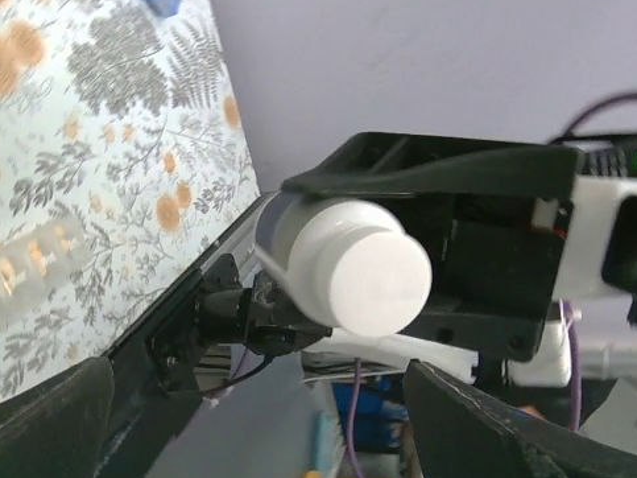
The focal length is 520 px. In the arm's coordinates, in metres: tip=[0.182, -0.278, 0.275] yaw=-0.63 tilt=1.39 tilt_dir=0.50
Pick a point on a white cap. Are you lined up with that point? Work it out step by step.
White cap: pixel (359, 266)
Going straight down, the gripper lands: left of the image
Offset right in the image ≈ 0.028 m
Offset up in the image ≈ 0.036 m
Image right, in the arm's axes = (cos(yaw), sin(yaw)) = (cos(-0.63), sin(-0.63)) = (0.808, -0.589)
Image up, in the arm's axes = (-sin(yaw), cos(yaw)) = (0.589, 0.808)
Move = offset right × image right + offset up × image up = 0.028 × (0.808, -0.589) + 0.036 × (0.589, 0.808) = (0.044, 0.013) m
Goal = tip + move = (0.182, -0.278) + (0.044, 0.013) = (0.226, -0.265) m
Distance to move = √(0.044² + 0.013²) = 0.046 m
Lined up (within 0.02 m)? 0.046 ≥ 0.02, so no
